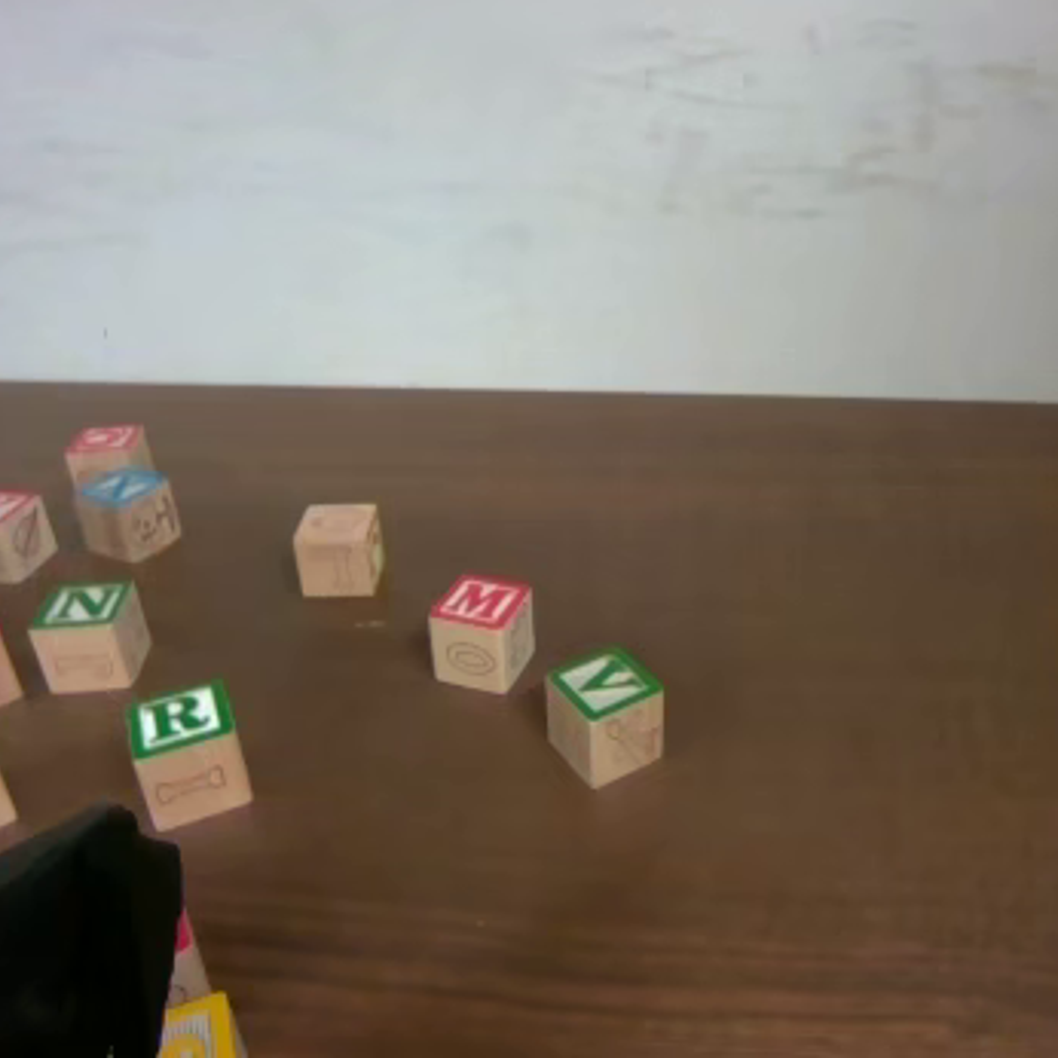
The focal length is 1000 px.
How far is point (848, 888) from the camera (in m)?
0.30
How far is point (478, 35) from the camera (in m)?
0.53
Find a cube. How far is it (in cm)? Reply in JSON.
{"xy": [600, 692], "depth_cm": 33.1}
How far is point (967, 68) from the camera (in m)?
0.53
